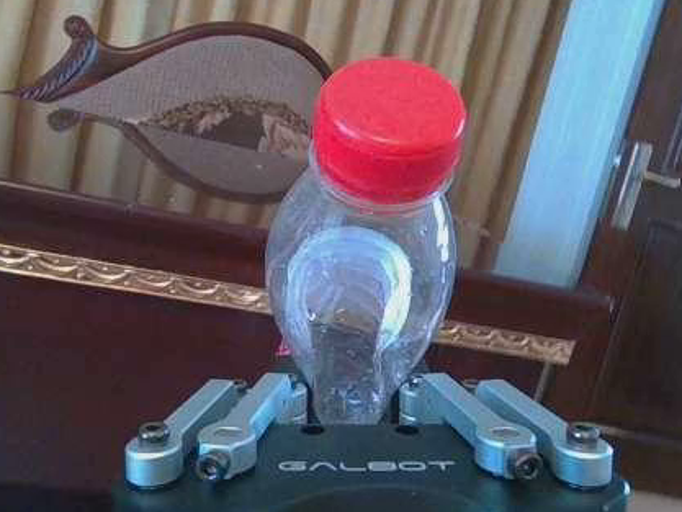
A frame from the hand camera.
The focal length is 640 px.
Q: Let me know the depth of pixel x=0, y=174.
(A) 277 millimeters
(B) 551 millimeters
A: (A) 277 millimeters
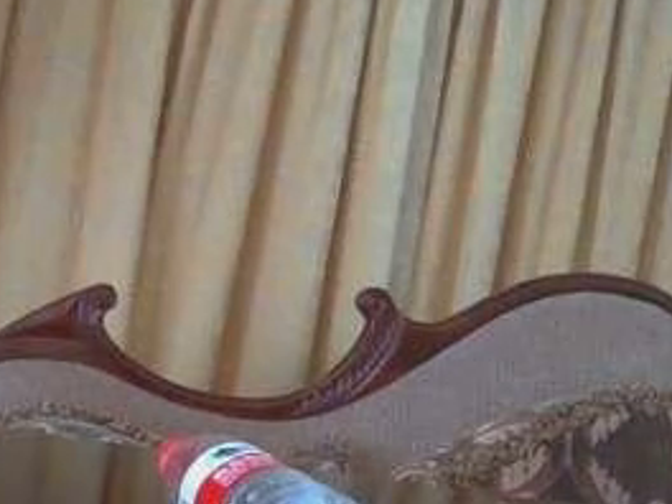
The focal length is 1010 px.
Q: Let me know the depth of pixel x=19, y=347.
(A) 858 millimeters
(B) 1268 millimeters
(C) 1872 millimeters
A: (C) 1872 millimeters
